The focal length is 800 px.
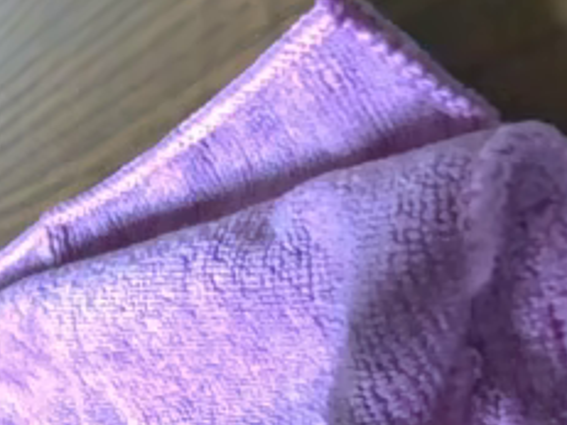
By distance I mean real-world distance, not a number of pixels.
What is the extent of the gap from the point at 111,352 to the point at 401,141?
78 mm

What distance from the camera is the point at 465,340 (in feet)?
0.320

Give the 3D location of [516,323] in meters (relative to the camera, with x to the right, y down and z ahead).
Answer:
(0.029, 0.014, 0.096)

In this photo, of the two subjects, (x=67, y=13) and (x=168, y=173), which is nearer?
(x=168, y=173)

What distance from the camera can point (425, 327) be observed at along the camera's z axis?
0.315 ft

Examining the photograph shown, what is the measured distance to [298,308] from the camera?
118 mm

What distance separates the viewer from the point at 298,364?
0.122 m

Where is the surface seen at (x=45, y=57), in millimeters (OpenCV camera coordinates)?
(-64, -43, 240)

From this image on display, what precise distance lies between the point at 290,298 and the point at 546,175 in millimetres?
44

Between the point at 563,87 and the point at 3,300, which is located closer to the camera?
the point at 563,87

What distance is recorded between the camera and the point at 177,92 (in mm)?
186

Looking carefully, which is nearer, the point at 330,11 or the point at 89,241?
the point at 330,11

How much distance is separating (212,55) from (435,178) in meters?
0.090

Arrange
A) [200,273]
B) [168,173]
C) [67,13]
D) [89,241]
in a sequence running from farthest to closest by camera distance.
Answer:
[67,13], [89,241], [168,173], [200,273]

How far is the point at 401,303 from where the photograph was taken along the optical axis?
0.319 feet

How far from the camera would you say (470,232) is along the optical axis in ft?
0.304

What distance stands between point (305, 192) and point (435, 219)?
0.030 meters

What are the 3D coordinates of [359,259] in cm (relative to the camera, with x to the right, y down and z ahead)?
(1.0, 0.6, 10.5)

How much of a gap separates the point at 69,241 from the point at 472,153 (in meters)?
0.131

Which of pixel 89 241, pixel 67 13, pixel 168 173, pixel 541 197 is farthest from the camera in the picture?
pixel 67 13

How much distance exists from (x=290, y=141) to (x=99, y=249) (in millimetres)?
71

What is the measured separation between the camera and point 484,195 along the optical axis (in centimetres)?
9.1

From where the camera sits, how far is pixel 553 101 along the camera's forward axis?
0.108m
